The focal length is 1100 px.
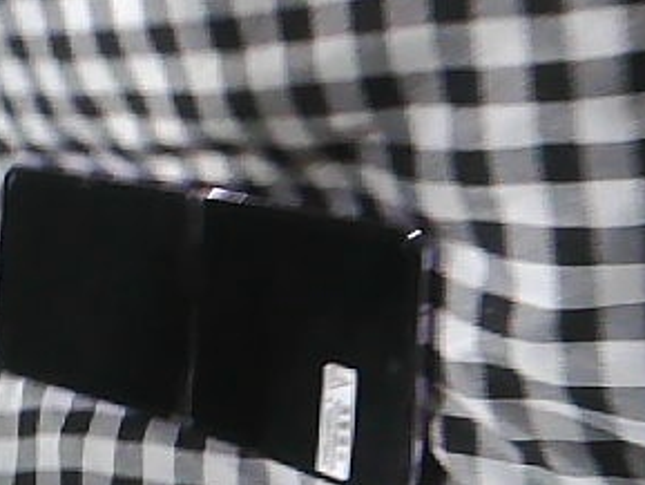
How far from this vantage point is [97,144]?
341 mm

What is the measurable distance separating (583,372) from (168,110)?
5.09 inches

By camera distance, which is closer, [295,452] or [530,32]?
[530,32]

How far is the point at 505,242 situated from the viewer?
0.883ft

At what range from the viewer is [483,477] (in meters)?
0.292

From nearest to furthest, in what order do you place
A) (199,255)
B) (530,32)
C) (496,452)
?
(530,32), (496,452), (199,255)

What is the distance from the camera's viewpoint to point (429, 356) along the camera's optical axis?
0.961 feet

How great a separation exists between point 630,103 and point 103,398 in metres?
0.198

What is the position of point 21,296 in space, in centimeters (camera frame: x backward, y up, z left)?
(-37.7, -1.8, 10.2)

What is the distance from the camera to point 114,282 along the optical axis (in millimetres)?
354

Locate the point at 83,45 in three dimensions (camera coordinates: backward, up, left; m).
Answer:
(-0.310, 0.056, 0.068)

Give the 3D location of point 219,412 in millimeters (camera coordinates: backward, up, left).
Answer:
(-336, -50, 30)

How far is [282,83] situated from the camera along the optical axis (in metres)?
0.279

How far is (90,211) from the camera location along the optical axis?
0.355 meters

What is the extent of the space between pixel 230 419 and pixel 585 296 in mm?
119

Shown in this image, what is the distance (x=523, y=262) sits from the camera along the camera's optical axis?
268 millimetres

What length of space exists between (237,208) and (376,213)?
46 millimetres

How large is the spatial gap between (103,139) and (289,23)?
0.089m

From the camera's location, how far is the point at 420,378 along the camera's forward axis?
0.963ft

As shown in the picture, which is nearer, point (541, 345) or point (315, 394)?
point (541, 345)

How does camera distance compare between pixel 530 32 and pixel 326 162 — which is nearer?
pixel 530 32

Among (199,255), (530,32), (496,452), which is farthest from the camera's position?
(199,255)

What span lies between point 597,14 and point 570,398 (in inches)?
3.71
